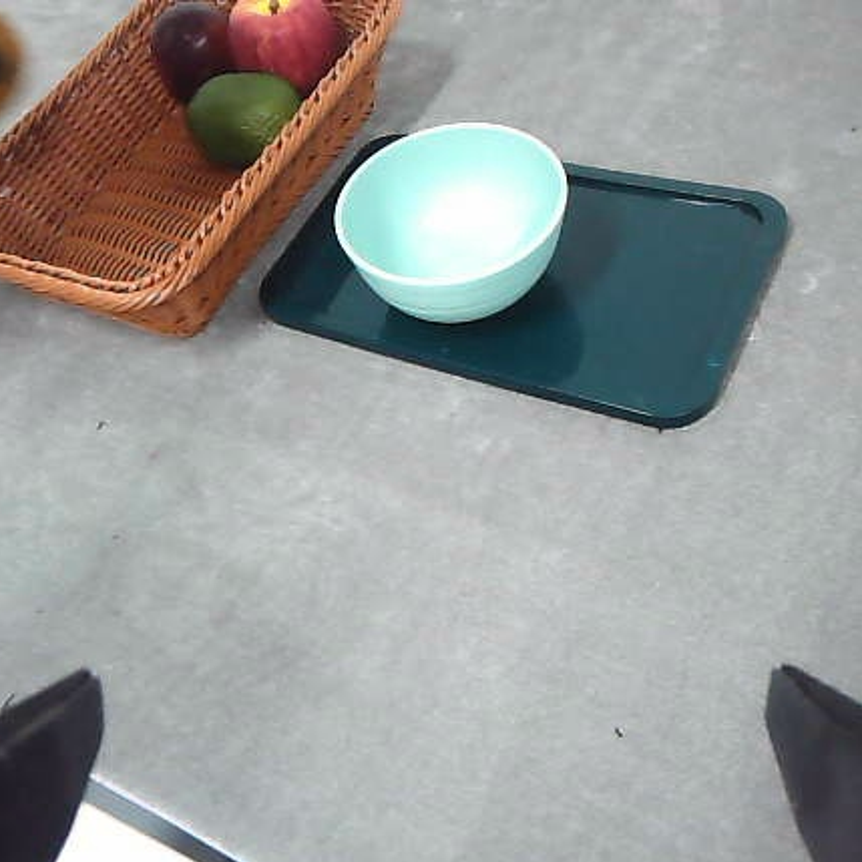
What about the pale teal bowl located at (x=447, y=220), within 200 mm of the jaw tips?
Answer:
No
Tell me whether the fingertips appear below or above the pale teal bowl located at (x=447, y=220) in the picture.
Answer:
Below
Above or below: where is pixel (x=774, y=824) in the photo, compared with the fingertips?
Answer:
Below
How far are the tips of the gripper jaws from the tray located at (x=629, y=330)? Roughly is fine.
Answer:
Around 15 in
